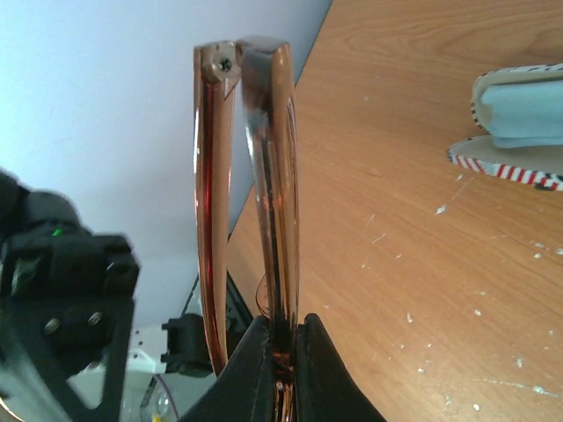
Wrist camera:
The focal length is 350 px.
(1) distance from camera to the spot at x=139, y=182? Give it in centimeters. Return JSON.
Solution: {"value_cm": 71.6}
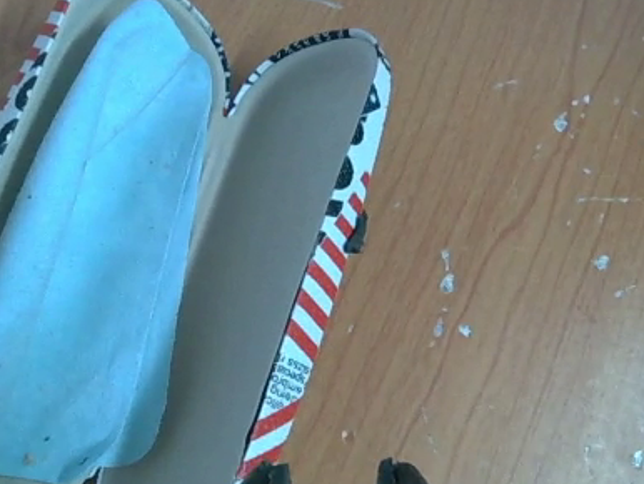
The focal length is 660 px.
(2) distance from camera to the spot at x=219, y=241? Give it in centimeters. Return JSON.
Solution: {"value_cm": 19.5}
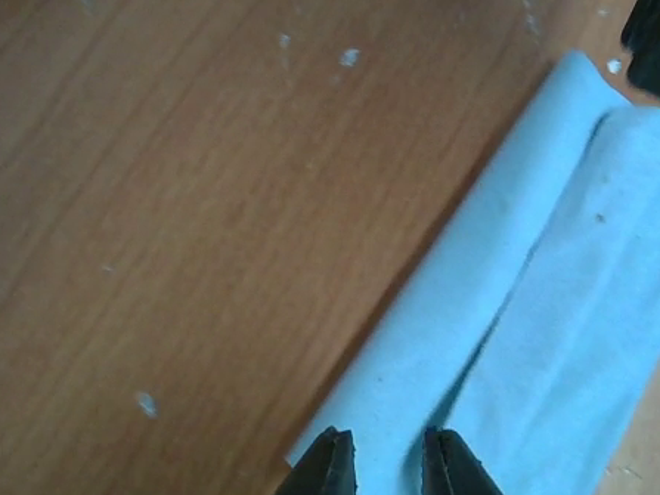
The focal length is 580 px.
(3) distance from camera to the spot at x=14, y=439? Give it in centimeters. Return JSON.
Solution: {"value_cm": 13.3}
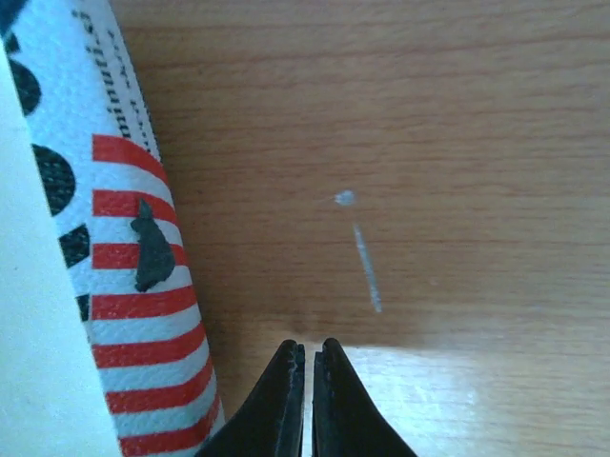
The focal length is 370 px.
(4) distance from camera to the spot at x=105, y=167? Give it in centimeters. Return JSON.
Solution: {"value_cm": 6.7}
